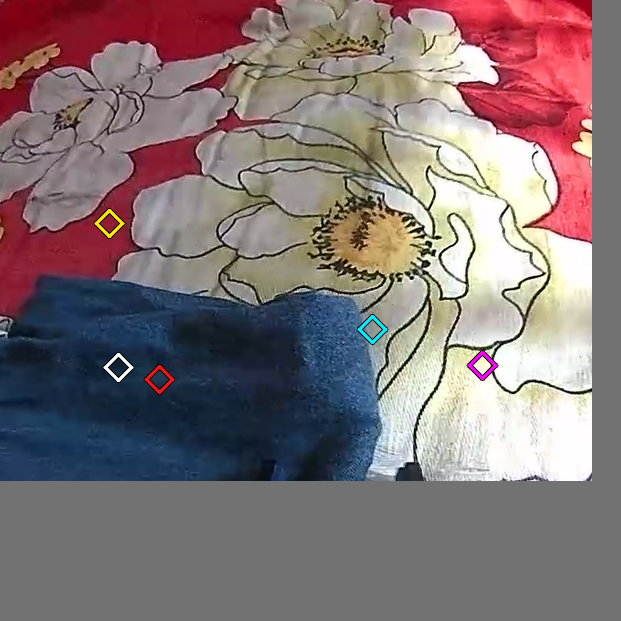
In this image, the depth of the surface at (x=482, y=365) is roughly 0.137 metres.
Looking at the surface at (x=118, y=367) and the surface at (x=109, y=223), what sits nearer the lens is the surface at (x=118, y=367).
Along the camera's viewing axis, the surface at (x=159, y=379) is 0.125 metres out.
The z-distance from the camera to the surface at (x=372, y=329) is 0.153 metres.
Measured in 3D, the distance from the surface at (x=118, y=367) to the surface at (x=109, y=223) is 0.092 metres.
